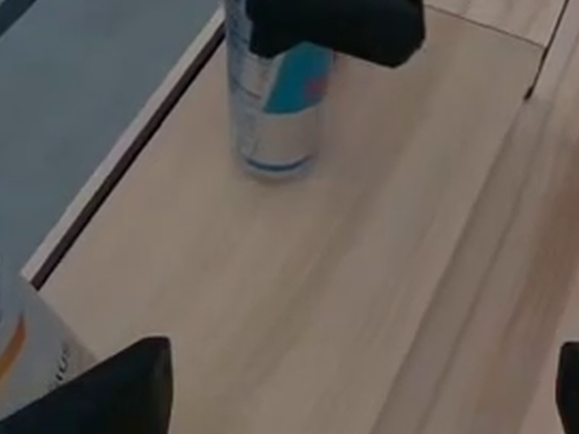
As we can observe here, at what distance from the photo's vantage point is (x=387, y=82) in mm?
449

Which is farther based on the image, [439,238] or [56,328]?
[439,238]

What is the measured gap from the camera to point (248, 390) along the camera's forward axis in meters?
0.351

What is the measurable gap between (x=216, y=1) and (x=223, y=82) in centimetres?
135.3

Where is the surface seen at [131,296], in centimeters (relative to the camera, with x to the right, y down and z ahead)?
(-8.6, 4.4, 38.0)

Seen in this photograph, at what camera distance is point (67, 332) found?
0.266 meters

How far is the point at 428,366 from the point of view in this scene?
397 mm

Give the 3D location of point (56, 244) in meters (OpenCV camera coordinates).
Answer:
(-0.142, 0.018, 0.429)

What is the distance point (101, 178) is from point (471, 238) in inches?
9.54

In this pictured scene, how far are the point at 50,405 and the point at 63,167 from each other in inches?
58.56

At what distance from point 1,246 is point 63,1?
2.267ft

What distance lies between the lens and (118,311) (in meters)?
0.376

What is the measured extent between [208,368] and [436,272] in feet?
0.442

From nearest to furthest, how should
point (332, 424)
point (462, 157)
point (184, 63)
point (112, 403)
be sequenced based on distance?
point (112, 403) < point (332, 424) < point (462, 157) < point (184, 63)

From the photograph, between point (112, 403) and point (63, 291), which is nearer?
point (112, 403)

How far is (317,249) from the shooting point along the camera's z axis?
39.0cm

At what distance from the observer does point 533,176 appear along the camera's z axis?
1.514 ft

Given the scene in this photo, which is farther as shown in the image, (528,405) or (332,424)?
(528,405)

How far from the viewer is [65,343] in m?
0.259

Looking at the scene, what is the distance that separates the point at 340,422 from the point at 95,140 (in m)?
1.294

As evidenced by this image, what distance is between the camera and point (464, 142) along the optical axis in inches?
16.65

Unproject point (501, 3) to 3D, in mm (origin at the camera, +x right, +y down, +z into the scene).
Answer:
(167, -167, 546)

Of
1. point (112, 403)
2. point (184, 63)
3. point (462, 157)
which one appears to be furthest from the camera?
point (184, 63)
